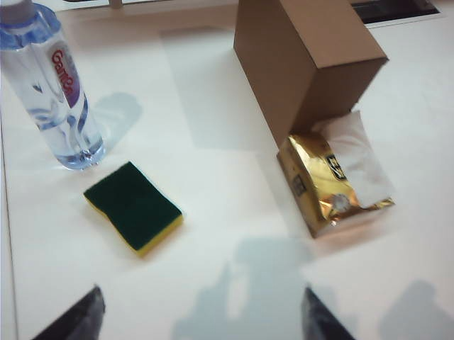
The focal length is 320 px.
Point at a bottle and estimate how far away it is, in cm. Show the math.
Location: (51, 85)
Edges: (16, 94), (77, 71)
Span in pixels = √((77 - 16)² + (94 - 71)²) = 65 px
True span ≈ 6.1 cm
Distance from the camera = focal length · true span / span in pixels = 320 · 6.1 / 65 = 30.0 cm
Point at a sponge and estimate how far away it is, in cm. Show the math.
Location: (134, 207)
Edges: (106, 176), (162, 236)
Span in pixels = √((162 - 106)² + (236 - 176)²) = 82 px
True span ≈ 10.4 cm
Distance from the camera = focal length · true span / span in pixels = 320 · 10.4 / 82 = 40.6 cm
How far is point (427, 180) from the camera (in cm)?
50.2
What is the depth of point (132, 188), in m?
0.404
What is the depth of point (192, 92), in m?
0.526
